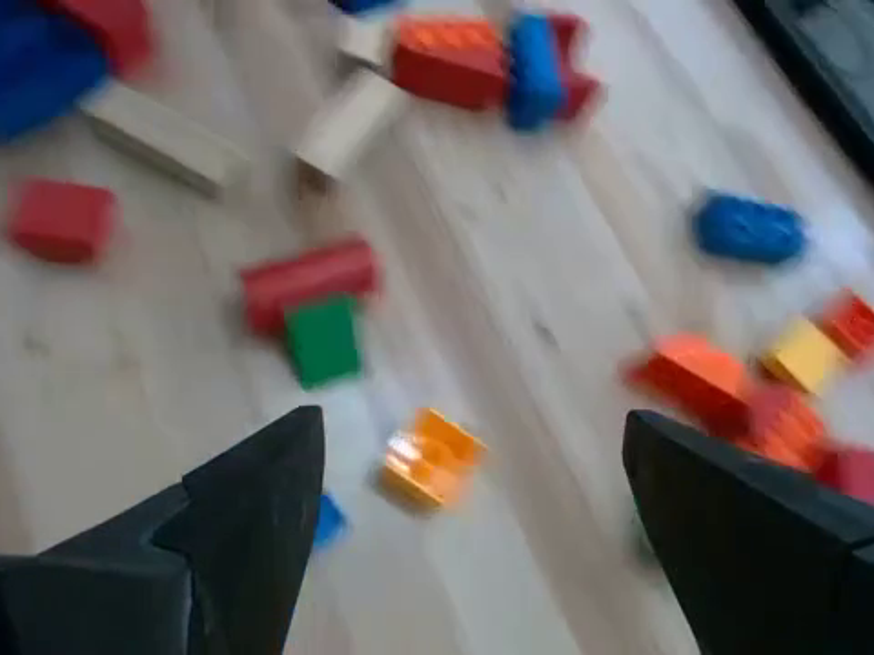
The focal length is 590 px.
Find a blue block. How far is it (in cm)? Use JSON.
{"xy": [749, 230], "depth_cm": 34.6}
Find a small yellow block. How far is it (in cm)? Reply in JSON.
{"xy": [805, 357], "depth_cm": 32.1}
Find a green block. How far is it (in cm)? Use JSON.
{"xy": [319, 321], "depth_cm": 25.7}
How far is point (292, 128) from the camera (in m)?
0.32
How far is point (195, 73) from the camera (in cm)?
32.0
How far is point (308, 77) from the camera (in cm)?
33.8
